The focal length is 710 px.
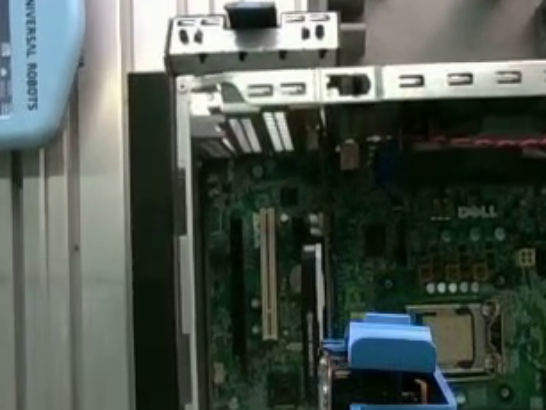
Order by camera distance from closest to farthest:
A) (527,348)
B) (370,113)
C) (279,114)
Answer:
(370,113) → (279,114) → (527,348)

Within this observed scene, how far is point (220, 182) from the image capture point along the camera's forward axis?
483 millimetres

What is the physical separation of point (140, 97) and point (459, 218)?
0.231 metres

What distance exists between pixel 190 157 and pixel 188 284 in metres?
0.058

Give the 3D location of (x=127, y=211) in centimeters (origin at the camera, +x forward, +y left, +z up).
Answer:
(50.4, 10.0, -0.6)

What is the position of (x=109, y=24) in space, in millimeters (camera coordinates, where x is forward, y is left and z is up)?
(530, 114, 126)

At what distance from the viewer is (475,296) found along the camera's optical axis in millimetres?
453

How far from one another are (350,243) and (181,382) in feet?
0.617

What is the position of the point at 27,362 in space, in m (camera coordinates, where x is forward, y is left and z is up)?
(0.493, 0.169, -0.110)

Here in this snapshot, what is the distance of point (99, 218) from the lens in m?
0.505

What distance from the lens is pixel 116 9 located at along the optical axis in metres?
0.531

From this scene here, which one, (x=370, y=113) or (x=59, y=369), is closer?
(x=370, y=113)

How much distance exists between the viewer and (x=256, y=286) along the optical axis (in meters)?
0.465

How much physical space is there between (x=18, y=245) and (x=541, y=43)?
0.385m

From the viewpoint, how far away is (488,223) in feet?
1.512

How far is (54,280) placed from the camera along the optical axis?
1.643 feet

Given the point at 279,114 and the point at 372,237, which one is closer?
the point at 279,114

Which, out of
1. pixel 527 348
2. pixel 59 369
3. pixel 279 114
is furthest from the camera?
pixel 59 369

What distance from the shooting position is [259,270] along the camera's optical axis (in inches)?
18.39

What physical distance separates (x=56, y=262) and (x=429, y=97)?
29.9 cm

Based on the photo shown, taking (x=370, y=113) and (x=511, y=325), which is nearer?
(x=370, y=113)

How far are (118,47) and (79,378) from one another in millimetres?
234

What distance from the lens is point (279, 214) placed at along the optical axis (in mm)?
473
